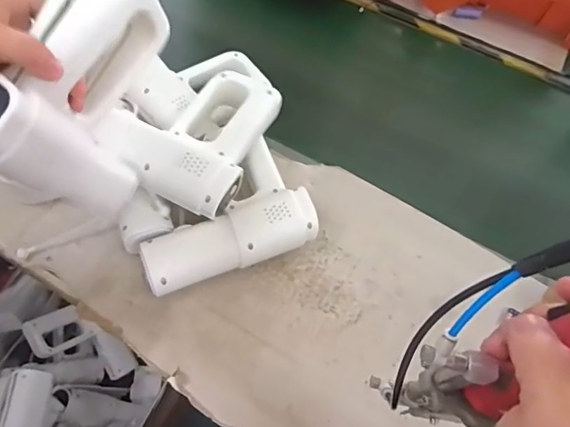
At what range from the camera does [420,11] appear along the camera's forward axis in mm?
914

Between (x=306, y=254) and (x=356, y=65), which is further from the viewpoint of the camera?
(x=356, y=65)

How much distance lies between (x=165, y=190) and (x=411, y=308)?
0.319 metres

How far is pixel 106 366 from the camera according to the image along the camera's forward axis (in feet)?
3.290

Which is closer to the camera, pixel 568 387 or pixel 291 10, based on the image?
pixel 568 387

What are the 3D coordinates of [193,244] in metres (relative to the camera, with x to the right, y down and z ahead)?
(-0.106, 0.036, 0.512)

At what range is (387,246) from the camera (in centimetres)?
60.7

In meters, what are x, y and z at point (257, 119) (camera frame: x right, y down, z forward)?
(-0.037, -0.113, 0.559)

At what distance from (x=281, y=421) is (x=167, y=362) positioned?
13.7 centimetres

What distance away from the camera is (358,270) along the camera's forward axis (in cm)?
58.9

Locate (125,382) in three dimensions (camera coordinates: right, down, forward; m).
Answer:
(-0.370, 0.389, 1.012)

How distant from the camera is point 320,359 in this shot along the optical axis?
52.0 centimetres

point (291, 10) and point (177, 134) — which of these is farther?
point (291, 10)

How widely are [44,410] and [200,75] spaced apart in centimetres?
61.9

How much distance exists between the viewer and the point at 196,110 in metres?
0.552

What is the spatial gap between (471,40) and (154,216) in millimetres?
671

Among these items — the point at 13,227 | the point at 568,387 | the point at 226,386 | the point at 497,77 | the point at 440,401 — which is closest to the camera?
the point at 568,387

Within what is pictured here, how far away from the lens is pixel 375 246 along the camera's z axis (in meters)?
0.607

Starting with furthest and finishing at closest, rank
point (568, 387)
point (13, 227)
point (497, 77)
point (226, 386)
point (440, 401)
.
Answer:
point (497, 77)
point (13, 227)
point (226, 386)
point (440, 401)
point (568, 387)

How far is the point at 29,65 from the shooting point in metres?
0.296

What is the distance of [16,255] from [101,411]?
20.04 inches

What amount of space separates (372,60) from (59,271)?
0.651m

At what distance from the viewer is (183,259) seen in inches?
19.82
